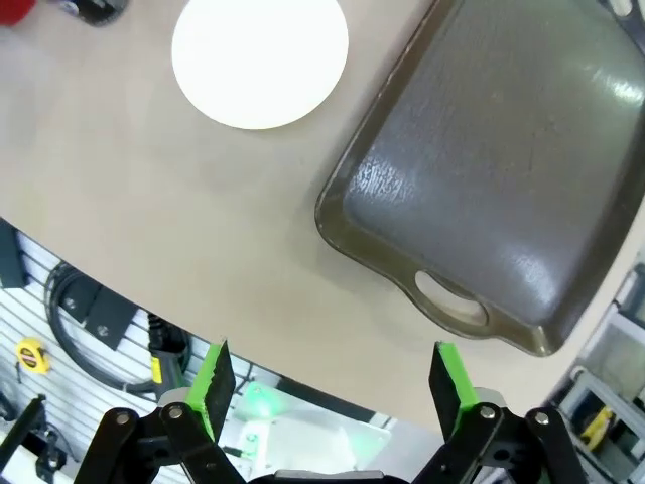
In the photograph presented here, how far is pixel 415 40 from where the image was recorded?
238 mm

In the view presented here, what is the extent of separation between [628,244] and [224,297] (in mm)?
433

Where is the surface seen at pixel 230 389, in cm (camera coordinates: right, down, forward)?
(-3.5, 5.3, 12.7)

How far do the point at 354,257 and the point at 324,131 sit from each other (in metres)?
0.10

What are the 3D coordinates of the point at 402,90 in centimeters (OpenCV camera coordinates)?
(6.1, -12.1, 25.7)

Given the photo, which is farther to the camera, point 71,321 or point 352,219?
point 71,321

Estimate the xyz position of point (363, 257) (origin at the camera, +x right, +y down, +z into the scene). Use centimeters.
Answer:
(3.0, 0.6, 27.0)

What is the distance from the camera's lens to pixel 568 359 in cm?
34.5

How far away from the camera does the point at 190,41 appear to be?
19.3 centimetres

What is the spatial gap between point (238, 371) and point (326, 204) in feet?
1.06

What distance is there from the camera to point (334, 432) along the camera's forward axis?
496mm

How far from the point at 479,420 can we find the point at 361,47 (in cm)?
25.9

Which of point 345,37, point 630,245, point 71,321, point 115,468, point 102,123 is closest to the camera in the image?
point 115,468

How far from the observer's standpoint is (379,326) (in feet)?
1.02

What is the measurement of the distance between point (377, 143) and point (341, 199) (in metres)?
0.05

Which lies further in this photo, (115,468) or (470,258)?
(470,258)

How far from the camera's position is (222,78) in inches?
8.03

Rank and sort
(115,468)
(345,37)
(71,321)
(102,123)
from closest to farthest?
(115,468) → (345,37) → (102,123) → (71,321)

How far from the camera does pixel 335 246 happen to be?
0.858ft

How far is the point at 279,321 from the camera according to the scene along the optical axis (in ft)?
1.00

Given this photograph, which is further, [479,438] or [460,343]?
[460,343]

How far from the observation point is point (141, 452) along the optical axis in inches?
3.36

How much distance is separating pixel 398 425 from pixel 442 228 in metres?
0.39
